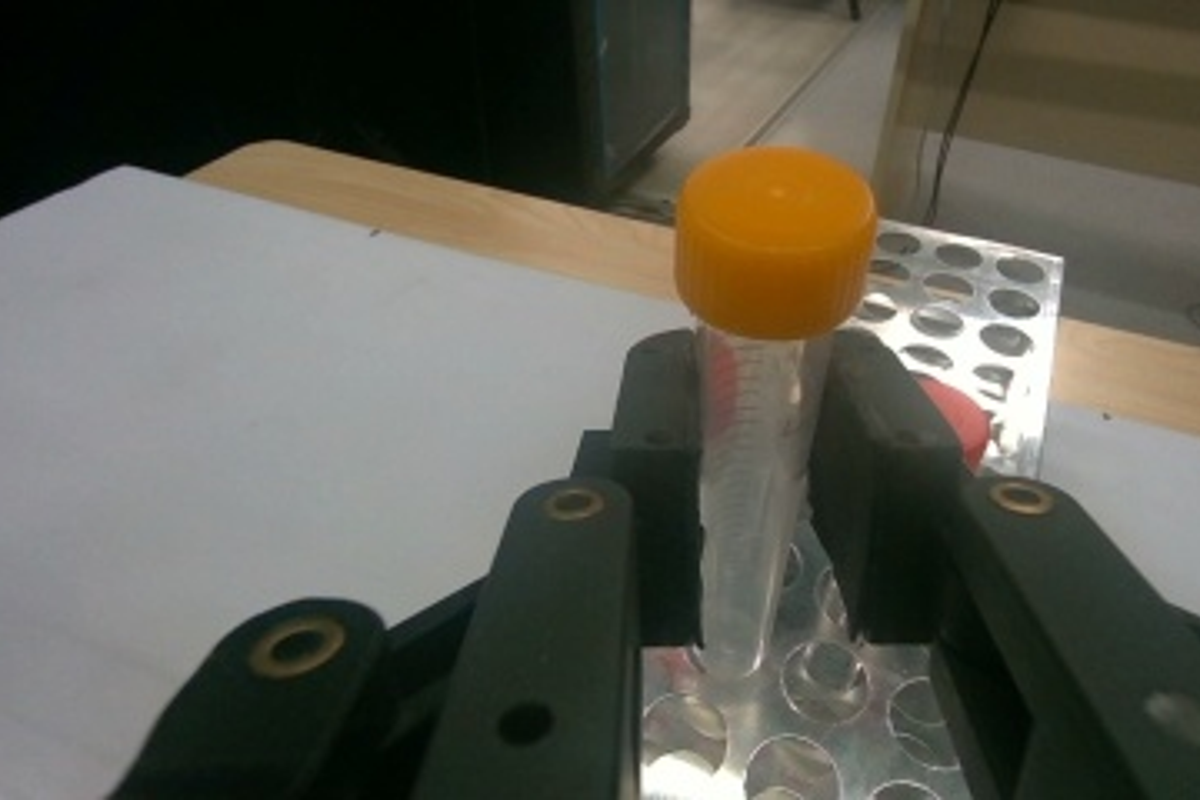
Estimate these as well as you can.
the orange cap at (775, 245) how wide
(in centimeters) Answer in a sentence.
The orange cap at (775, 245) measures 1.8 centimeters across.
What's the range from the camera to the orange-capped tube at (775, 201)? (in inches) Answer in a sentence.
The orange-capped tube at (775, 201) sits 2.6 inches from the camera.
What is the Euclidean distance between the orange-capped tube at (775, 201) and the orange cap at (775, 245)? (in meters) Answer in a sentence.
The orange-capped tube at (775, 201) and the orange cap at (775, 245) are 0.007 meters apart.
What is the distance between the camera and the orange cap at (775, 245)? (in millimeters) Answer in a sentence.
The orange cap at (775, 245) is at a depth of 62 millimeters.
